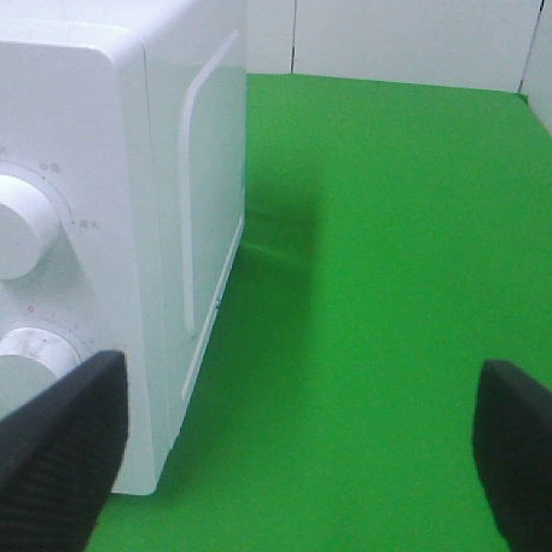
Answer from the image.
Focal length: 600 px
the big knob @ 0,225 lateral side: Left.
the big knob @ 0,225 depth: 22.0 cm.
